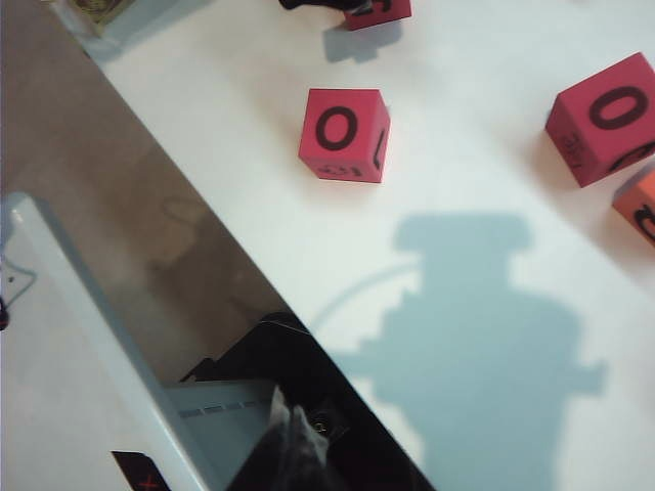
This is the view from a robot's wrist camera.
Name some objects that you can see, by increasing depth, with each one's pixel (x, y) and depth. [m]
1. red cube: [602, 125], 0.270 m
2. red cube: [345, 135], 0.313 m

